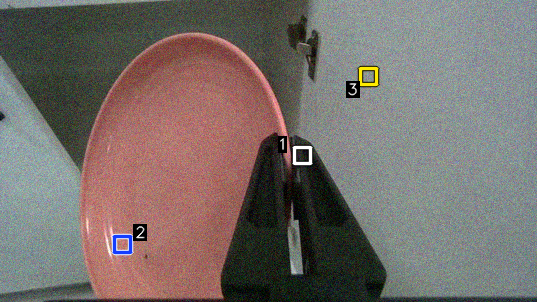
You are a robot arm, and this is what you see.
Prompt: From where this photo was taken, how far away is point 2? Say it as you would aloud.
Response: Eighteen centimetres

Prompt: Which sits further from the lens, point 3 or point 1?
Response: Point 3

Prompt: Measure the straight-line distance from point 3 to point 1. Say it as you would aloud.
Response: Eighteen centimetres

